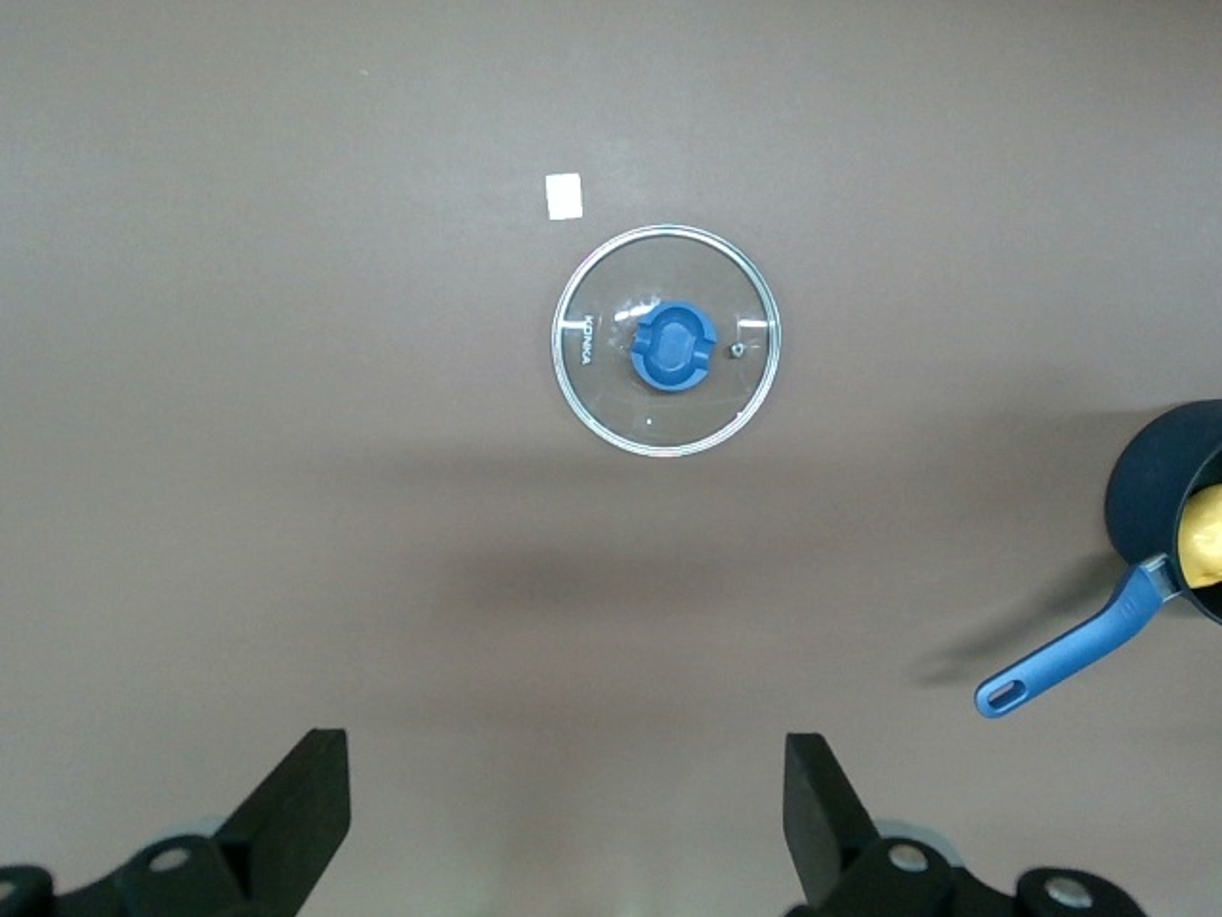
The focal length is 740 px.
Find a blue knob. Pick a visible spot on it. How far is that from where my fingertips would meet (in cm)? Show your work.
Where the fingertips would meet: pixel (570, 746), depth ≈ 16.4 cm
Blue knob: pixel (676, 335), depth ≈ 51.4 cm
Forward = object depth - fingertip depth = 51.4 - 16.4 = 35.0 cm
Right of the fingertips ≈ 5.2 cm
Down from the fingertips ≈ -15.3 cm
Total distance = √(forward² + right² + down²) = √(35.0² + 5.2² + (-15.3)²) = 38.6 cm
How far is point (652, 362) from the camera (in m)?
0.516
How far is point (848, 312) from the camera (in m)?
0.561
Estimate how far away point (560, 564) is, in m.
0.596
